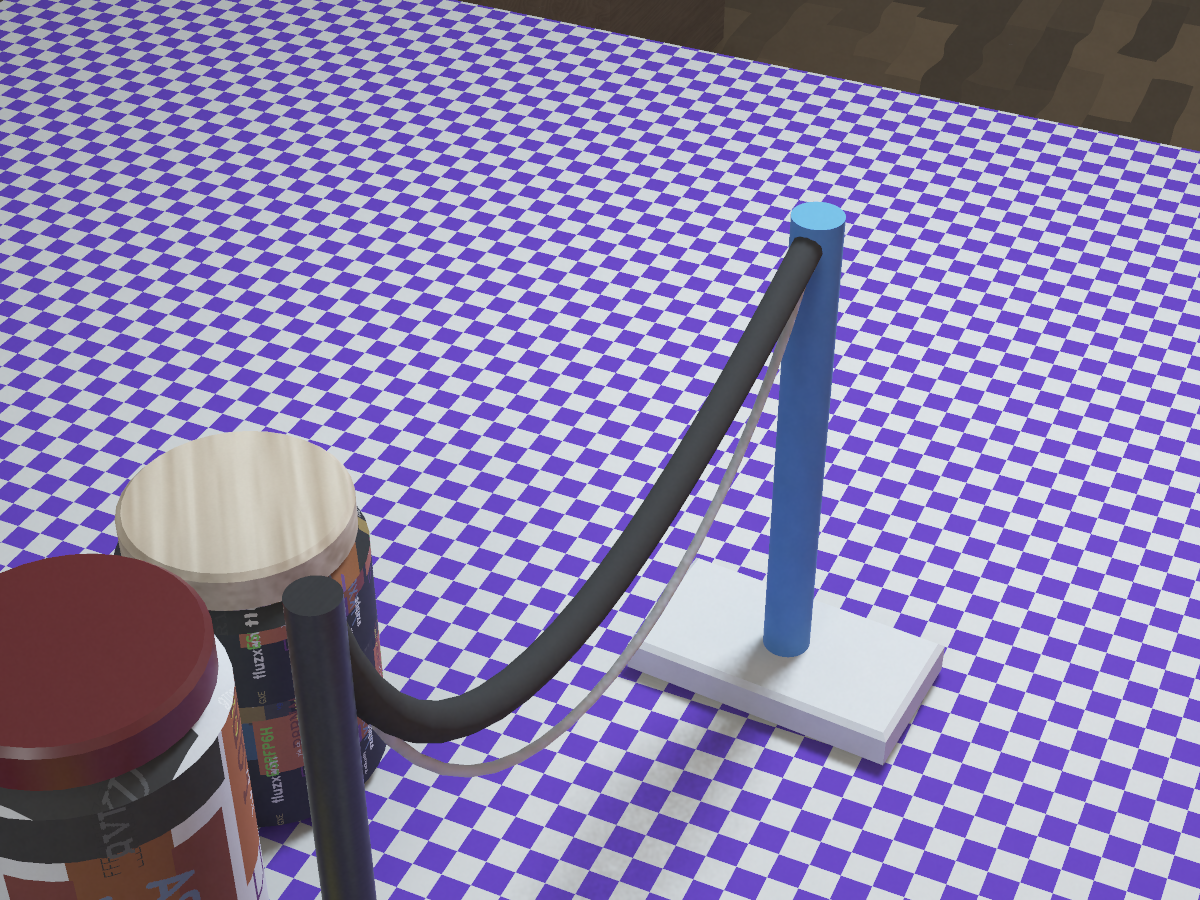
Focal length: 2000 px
If you stretched a string from the spot at pixel 131,743 straight to the spot at pixel 330,66, how long would it be? In inches, please. Roughly is fine. Say it as you would aloud.
Answer: twenty-six inches
If you stretched a string from the spot at pixel 110,671 straight to the spot at pixel 250,752, how long would it be? In inches, please. Roughly is fine. Say it as you would aloud.
Answer: five inches
If you stretched a string from the spot at pixel 255,794 straight to the spot at pixel 913,608, how long would it be? In inches, please. Roughly is fine. Say it as you would aloud.
Answer: ten inches
Which object lies further away from the lens, the spot at pixel 131,743 or the spot at pixel 255,794?
Answer: the spot at pixel 255,794
